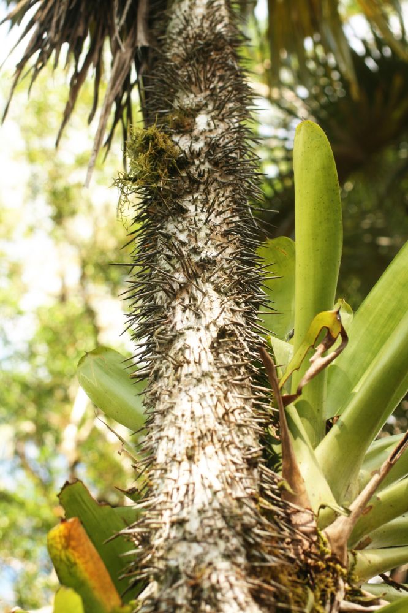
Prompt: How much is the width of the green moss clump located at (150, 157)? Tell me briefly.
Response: It's about 2.4 inches across.

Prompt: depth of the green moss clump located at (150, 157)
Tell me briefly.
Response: Approximately 38.6 inches.

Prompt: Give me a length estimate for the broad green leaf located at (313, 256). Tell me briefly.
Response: 14.2 inches, roughly.

